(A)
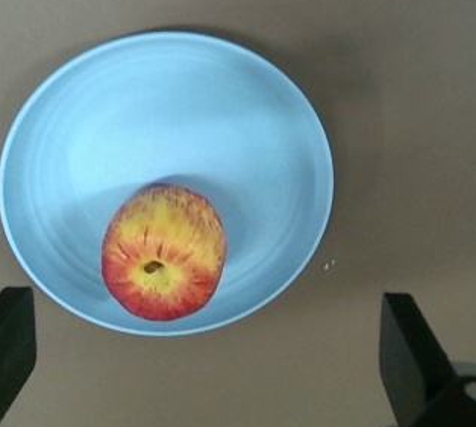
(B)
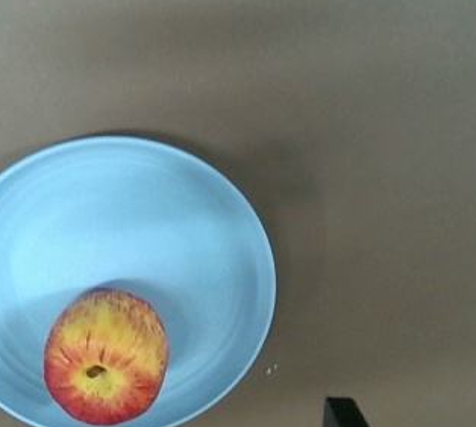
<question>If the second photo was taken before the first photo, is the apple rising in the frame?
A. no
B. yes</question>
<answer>B.</answer>
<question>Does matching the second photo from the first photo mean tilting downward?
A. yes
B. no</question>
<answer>B.</answer>
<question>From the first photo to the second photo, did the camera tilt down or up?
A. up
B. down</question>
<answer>A.</answer>
